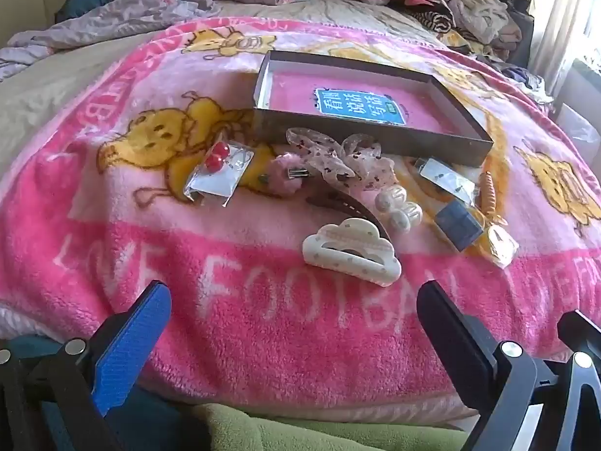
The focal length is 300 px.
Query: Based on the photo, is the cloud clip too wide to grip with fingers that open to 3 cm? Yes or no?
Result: Yes
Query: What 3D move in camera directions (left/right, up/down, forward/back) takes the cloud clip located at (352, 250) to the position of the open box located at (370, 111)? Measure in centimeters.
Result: Right: 6.6 cm, up: 16.4 cm, forward: 18.0 cm
